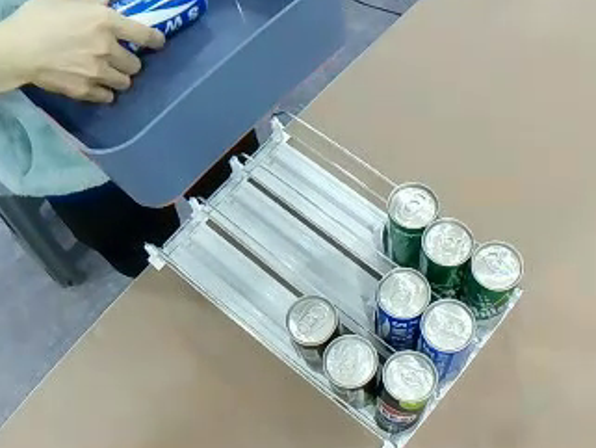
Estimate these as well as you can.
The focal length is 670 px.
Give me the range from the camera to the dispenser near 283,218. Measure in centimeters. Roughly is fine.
That's 82 cm.
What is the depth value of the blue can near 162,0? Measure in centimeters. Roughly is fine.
The camera is 62 cm from the blue can near 162,0.
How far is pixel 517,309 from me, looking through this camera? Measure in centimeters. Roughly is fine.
About 74 cm from the camera.
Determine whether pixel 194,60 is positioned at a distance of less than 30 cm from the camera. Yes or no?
no
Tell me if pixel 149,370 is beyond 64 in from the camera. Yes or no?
no
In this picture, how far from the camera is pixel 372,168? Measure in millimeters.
Roughly 841 mm.
